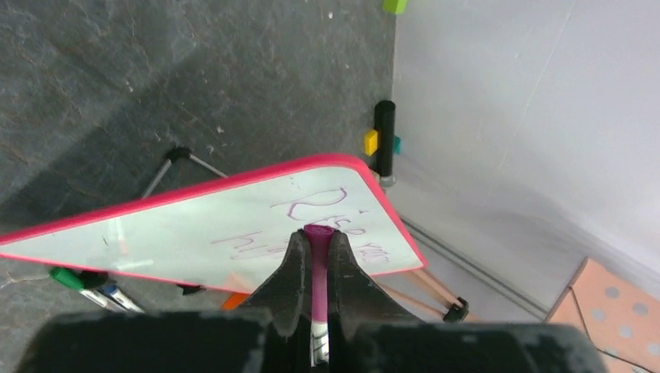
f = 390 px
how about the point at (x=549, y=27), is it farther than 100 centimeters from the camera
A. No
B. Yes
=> A
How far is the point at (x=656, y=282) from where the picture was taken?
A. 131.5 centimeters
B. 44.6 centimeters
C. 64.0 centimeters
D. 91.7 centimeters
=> C
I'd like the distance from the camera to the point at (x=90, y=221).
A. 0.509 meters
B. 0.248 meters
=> B
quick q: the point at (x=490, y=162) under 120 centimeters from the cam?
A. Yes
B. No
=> A
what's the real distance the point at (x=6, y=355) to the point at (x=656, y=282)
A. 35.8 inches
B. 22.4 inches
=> A
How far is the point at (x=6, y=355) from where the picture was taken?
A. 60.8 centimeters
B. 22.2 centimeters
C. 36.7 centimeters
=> C
